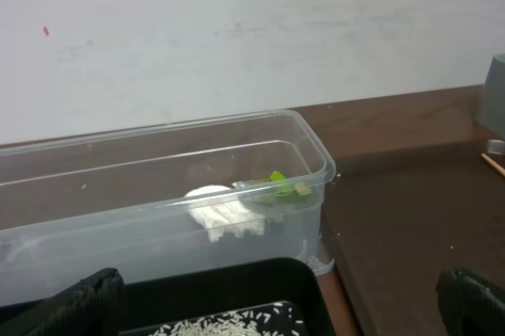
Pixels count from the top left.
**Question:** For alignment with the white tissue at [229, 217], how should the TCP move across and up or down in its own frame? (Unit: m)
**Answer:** It's 0.038 metres to the left and 0.078 metres down in the gripper's frame.

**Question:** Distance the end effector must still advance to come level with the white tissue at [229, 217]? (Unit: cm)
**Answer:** Roughly 14.4 centimetres.

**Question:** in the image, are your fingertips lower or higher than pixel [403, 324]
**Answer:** The fingertips are higher in the image.

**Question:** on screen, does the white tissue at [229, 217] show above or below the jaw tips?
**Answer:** The white tissue at [229, 217] appears above the jaw tips in the photo.

